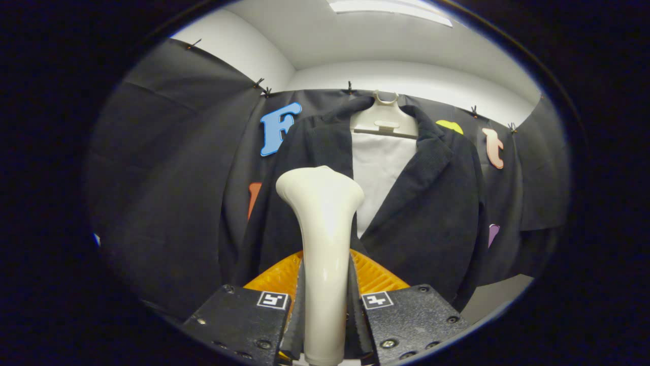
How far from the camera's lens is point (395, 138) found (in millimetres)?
247

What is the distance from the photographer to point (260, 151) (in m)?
0.78

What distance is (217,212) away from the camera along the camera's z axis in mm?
597

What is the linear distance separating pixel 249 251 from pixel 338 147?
24.2 cm

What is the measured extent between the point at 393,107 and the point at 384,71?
4.691 feet

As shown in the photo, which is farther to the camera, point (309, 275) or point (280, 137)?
point (280, 137)

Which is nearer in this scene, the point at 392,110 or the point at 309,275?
the point at 309,275

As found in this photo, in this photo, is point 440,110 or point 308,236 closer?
point 308,236

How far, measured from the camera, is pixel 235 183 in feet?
2.22

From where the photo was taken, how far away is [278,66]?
1.26m

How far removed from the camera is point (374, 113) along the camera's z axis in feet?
0.91

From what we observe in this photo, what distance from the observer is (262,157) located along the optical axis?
0.75 meters

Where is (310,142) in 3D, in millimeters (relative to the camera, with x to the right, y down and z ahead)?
(-31, -77, 254)

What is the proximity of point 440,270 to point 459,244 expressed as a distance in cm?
4.8

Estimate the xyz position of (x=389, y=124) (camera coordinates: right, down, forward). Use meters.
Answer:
(0.108, -0.125, 0.262)

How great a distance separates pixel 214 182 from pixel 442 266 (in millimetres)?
813

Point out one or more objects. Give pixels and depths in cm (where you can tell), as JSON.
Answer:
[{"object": "dark jacket", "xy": [431, 203], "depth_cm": 18.5}, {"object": "cream garment steamer", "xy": [323, 239], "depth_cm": 11.3}, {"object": "pale hanger", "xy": [384, 119]}]

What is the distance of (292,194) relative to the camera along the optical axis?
137mm
